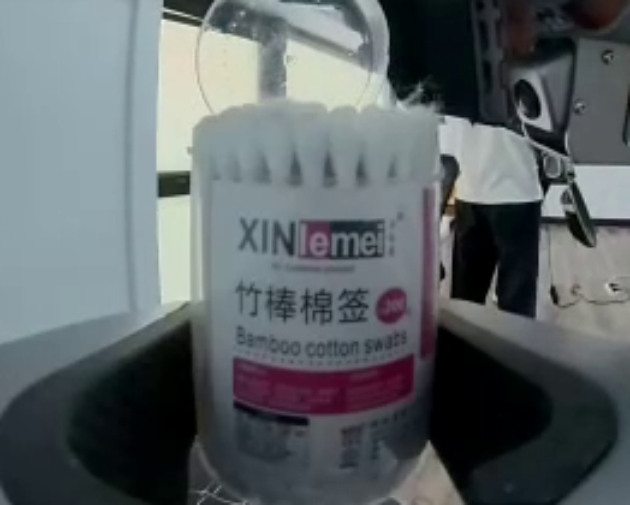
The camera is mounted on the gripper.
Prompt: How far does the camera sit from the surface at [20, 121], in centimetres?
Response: 78.6 centimetres

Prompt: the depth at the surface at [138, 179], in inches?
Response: 44.9 inches

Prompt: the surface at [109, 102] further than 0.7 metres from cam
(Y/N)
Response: Y

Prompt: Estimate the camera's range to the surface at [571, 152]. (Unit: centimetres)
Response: 11.8 centimetres

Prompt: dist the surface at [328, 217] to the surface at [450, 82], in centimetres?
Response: 12.2 centimetres

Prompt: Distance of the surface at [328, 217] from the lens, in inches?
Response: 3.1 inches

